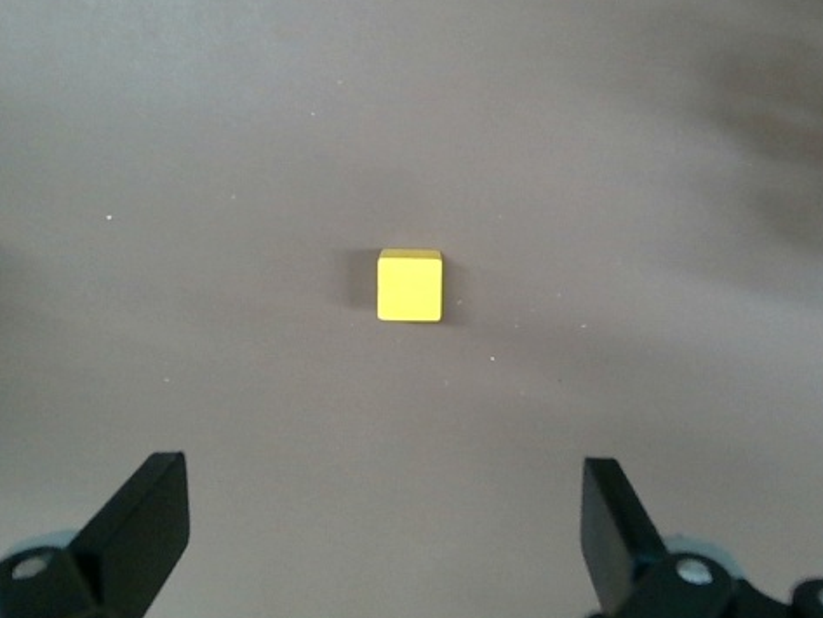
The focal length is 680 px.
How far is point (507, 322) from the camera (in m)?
0.582
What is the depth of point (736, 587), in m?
0.102
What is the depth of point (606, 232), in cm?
57.4
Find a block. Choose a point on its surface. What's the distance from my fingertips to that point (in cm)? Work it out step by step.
Where the fingertips would meet: pixel (391, 474), depth: about 16.4 cm
Block: pixel (411, 288), depth: about 52.4 cm
Forward = object depth - fingertip depth = 52.4 - 16.4 = 36.0 cm
Right of the fingertips: about -0.8 cm
Down from the fingertips: about -1.4 cm
Straight-line distance = sqrt(forward^2 + right^2 + down^2) = sqrt(36.0^2 + (-0.8)^2 + (-1.4)^2) = 36.0 cm
